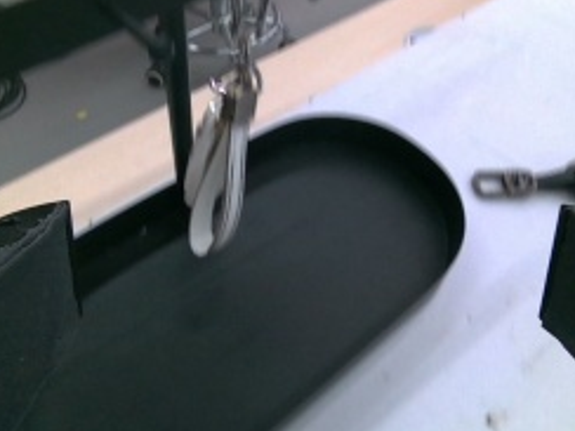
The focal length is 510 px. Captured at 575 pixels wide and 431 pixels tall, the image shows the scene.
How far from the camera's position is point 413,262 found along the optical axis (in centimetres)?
33.3

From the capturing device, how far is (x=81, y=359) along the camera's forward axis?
0.28m

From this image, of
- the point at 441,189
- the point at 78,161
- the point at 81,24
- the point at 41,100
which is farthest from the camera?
the point at 41,100

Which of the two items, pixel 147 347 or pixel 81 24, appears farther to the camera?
pixel 147 347

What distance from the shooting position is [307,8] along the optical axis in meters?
1.62

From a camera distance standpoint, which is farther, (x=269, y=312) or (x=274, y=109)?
(x=274, y=109)

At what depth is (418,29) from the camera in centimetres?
51.8

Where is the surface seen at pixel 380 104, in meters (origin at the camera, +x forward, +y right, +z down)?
(0.423, 0.076, -0.091)

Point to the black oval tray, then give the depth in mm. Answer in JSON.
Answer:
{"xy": [232, 349], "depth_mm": 292}

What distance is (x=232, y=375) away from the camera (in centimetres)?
28.3

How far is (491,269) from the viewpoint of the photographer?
1.103ft

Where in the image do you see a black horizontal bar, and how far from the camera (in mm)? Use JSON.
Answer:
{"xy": [53, 27], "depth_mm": 172}

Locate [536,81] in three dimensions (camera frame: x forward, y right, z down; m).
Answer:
(0.450, 0.215, -0.117)

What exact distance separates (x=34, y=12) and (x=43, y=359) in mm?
135

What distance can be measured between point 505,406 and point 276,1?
1.57 metres

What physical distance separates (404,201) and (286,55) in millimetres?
204

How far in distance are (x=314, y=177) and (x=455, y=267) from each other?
4.43 inches

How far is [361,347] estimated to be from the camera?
277 millimetres

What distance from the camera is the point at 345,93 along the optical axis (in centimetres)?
42.8
